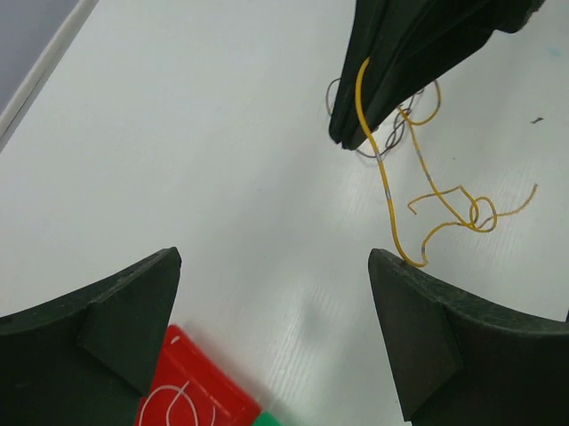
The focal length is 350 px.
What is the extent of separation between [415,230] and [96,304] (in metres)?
0.314

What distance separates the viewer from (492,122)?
36.2 cm

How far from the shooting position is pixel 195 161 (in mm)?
419

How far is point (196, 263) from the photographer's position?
38.3 centimetres

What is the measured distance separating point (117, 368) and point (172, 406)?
284 millimetres

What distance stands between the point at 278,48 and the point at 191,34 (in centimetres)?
13.2

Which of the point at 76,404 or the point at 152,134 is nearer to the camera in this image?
the point at 76,404

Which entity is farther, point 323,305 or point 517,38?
point 517,38

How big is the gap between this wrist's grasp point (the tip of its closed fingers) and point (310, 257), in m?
0.214

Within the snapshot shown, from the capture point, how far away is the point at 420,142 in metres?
0.372

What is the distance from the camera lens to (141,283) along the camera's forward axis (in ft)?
0.374

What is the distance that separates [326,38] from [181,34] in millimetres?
205

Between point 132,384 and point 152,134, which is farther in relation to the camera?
point 152,134

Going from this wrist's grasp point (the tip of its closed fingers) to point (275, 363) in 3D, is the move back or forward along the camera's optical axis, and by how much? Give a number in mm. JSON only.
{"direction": "forward", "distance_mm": 188}

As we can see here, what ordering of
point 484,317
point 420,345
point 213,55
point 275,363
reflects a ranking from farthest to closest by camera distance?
1. point 213,55
2. point 275,363
3. point 420,345
4. point 484,317

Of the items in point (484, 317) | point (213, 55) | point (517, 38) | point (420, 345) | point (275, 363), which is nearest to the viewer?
point (484, 317)

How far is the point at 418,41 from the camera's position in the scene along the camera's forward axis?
121 millimetres

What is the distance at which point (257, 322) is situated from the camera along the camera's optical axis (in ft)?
1.155

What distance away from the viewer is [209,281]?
374mm

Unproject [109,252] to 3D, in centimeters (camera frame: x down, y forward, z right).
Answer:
(4.1, 40.7, -20.9)

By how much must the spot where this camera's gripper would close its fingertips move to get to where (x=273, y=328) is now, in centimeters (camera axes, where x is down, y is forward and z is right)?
(9.5, 19.8, -0.8)

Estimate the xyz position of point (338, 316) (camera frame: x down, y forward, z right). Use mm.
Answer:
(96, 339, 50)

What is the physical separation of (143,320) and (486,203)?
0.336 metres

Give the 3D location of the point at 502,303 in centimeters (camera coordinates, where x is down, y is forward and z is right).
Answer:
(7.8, 31.4, 19.7)

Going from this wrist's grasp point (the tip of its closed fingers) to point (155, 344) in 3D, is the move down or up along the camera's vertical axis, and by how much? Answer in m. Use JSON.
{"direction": "down", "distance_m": 0.029}

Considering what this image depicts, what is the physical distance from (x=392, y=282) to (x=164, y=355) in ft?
0.925

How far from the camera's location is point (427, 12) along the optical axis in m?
0.117
